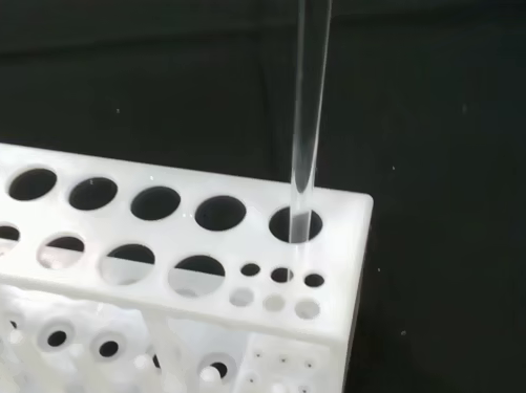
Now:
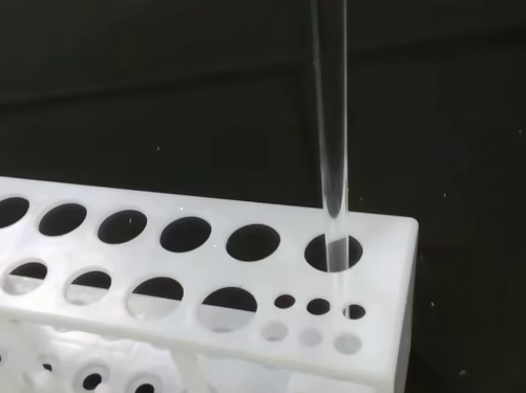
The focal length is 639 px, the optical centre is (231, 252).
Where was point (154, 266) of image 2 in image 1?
[126, 233]
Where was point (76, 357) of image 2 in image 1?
[40, 315]
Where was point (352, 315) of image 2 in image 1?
[312, 284]
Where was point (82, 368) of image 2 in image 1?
[47, 325]
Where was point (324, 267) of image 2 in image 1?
[287, 238]
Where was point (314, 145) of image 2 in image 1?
[271, 111]
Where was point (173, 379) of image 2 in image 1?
[137, 337]
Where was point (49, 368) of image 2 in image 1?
[15, 325]
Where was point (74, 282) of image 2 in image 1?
[46, 246]
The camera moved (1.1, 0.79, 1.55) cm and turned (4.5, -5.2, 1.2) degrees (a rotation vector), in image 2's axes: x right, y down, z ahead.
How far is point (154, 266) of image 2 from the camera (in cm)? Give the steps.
Match in image 1: (126, 233)
Lens distortion: small
Corrected for the turn = (126, 233) rotated by (-4.5, 5.2, -1.2) degrees = (185, 285)
Shift in x = 185 - 154 = 31 px
Pixels from centre = 185 - 231 = -46 px
Depth = (focal length * move right - pixels from centre * move ahead) / shift = (639 * 1.1 - (-46) * 1.55) / 31 = (702.9 - (-71.3)) / 31 = 774.2 / 31 = 25.0 cm
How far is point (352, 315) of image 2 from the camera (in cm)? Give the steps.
Match in image 1: (312, 284)
Lens distortion: small
Corrected for the turn = (312, 284) rotated by (-4.5, 5.2, -1.2) degrees = (374, 333)
Shift in x = 374 - 352 = 22 px
Pixels from centre = 374 - 231 = 143 px
Depth = (focal length * move right - pixels from centre * move ahead) / shift = (639 * 1.1 - 143 * 1.55) / 22 = (702.9 - 221.65) / 22 = 481.25 / 22 = 21.9 cm
